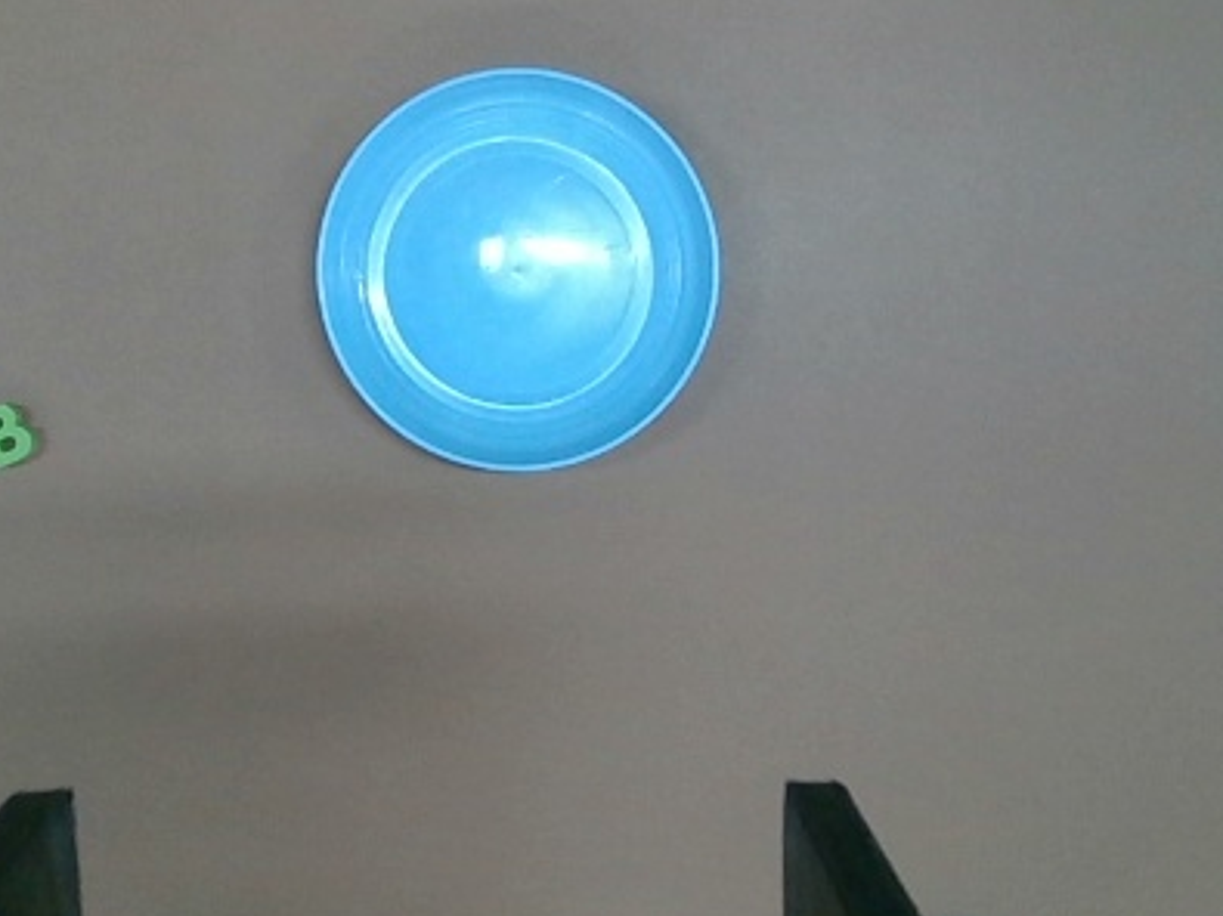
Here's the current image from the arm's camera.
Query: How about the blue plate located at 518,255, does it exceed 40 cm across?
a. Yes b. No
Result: b
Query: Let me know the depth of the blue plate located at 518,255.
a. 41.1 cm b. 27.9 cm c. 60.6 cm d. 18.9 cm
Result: c
